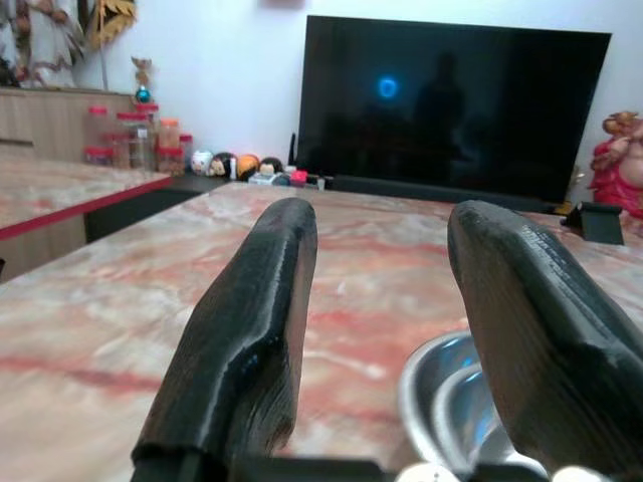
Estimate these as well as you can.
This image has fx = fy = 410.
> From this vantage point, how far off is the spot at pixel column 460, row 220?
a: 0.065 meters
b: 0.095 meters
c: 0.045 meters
b
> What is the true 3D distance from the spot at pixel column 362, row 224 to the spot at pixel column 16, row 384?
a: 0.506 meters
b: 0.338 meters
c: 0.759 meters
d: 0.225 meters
a
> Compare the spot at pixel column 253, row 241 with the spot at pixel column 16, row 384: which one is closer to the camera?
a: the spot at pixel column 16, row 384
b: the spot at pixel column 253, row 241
b
